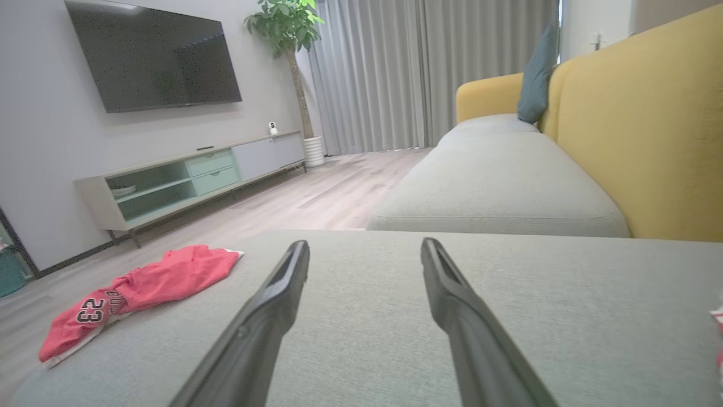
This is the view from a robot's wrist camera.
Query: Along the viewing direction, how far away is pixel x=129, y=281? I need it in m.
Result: about 0.406 meters
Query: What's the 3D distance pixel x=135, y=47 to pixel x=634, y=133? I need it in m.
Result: about 2.863 meters
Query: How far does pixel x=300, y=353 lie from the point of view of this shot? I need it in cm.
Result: about 27.2 centimeters
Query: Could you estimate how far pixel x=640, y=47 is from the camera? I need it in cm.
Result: about 55.3 centimeters
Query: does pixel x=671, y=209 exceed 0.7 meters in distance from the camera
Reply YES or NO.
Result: NO
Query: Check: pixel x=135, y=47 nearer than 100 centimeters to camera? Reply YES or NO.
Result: NO
